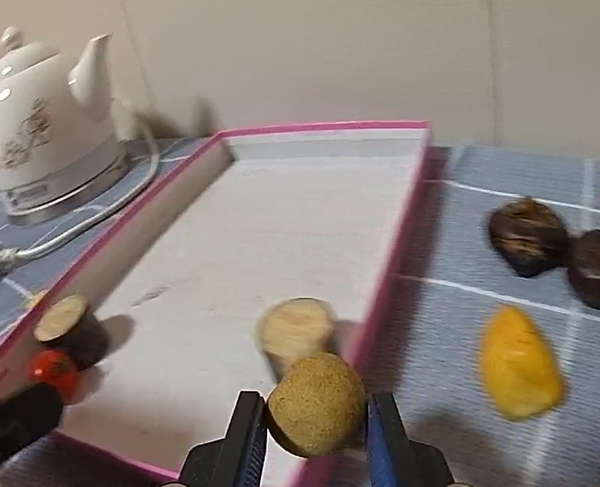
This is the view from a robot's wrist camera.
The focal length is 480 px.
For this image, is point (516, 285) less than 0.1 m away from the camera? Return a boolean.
false
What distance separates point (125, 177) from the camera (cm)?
45.7 cm
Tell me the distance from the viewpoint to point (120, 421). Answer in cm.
19.8 cm
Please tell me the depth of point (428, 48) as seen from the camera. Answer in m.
0.349 m
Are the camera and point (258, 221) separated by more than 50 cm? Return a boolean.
false
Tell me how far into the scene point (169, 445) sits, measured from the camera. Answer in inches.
7.2 in
